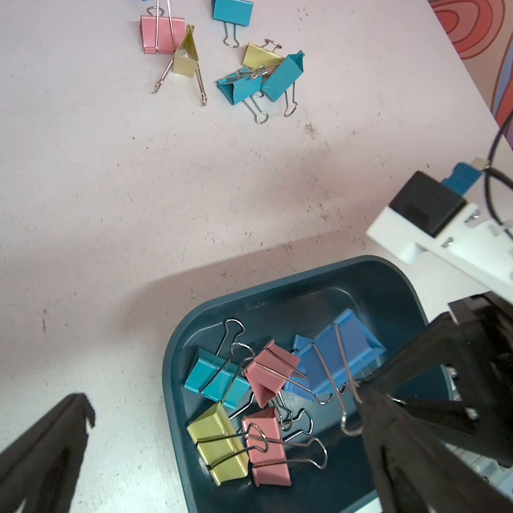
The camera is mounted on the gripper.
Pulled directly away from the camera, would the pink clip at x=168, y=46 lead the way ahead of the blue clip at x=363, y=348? yes
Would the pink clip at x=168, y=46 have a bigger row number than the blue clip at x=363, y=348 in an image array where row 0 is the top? no
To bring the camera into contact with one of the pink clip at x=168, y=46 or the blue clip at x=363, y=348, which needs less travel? the blue clip
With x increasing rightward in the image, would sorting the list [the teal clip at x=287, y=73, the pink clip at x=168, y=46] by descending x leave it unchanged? yes
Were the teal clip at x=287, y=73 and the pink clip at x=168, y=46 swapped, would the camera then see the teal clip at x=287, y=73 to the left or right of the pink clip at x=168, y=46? left
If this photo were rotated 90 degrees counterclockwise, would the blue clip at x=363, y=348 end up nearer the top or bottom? top
